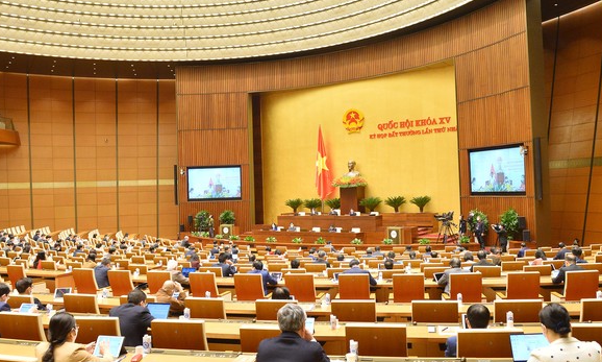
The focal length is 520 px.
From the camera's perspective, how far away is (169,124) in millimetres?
26439

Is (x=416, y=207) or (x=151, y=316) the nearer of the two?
(x=151, y=316)

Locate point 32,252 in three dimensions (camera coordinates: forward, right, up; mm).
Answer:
(12835, -6583, -1764)

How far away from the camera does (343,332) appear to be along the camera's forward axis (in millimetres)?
4541

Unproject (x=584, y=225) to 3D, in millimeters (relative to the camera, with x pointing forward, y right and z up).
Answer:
(16731, 9143, -1442)

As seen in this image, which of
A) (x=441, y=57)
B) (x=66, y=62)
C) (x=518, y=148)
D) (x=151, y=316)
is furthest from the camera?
(x=66, y=62)

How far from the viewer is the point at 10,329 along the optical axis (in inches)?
190

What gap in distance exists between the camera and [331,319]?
4690mm

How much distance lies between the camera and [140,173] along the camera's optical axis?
26032mm

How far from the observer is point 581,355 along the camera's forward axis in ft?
9.61

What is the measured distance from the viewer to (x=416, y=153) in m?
21.0

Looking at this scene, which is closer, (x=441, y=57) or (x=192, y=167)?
(x=441, y=57)

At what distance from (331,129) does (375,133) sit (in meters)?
2.11

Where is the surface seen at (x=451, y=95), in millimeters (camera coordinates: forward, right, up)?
(19800, 5733, 3254)

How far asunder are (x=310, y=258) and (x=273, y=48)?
42.5 ft

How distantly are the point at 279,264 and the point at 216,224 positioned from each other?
45.4 feet

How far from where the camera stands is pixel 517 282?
6.64m

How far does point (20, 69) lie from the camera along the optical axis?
23.4m

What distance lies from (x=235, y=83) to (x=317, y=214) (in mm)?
7287

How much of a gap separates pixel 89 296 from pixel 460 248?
10902 mm

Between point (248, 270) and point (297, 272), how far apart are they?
1.04 m

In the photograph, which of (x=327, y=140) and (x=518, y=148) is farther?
(x=327, y=140)

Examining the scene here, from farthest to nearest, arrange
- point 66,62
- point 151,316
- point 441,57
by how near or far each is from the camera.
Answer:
1. point 66,62
2. point 441,57
3. point 151,316
